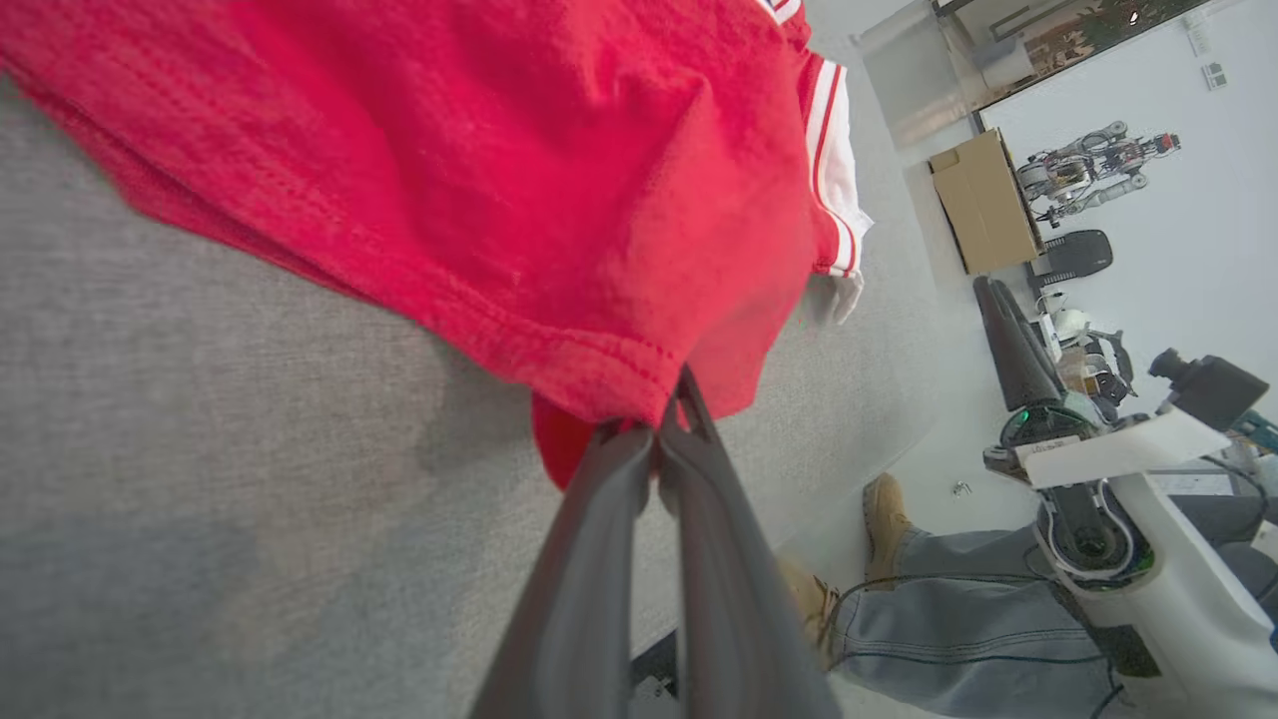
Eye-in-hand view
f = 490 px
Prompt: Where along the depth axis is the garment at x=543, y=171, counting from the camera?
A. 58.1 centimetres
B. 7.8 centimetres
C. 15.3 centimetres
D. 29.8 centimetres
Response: C

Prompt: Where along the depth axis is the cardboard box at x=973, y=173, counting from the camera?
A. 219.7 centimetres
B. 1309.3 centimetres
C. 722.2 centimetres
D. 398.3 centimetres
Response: A

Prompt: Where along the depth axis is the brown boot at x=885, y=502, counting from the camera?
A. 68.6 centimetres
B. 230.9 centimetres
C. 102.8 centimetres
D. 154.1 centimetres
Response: C

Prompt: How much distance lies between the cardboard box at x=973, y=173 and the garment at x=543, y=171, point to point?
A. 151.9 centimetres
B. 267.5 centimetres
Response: B

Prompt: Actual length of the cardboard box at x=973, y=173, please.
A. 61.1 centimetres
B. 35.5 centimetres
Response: A

